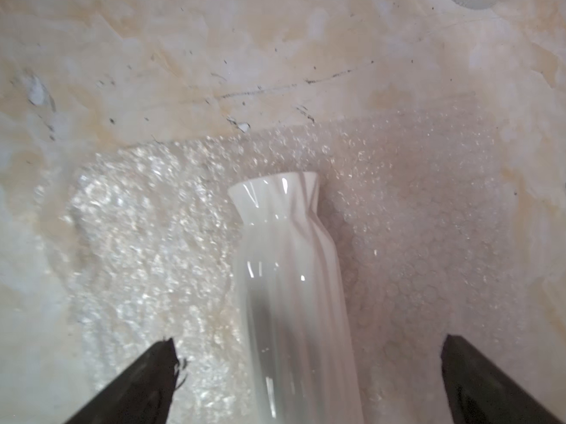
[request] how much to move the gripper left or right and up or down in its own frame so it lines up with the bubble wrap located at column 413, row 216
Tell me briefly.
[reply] Shift 3.2 inches right and 0.8 inches down.
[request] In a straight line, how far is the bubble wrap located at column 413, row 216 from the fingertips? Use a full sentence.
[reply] Distance from the claw tips to the bubble wrap located at column 413, row 216 is estimated at 6.1 inches.
